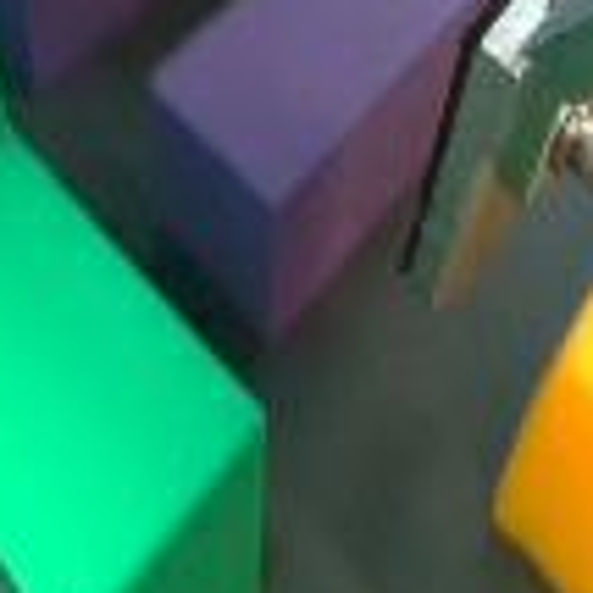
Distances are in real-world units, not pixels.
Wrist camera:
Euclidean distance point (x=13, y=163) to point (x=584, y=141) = 79 mm
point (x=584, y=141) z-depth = 124 mm
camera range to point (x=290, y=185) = 137 mm
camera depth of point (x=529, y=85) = 118 mm
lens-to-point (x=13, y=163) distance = 116 mm
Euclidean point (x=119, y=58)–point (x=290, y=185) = 71 mm
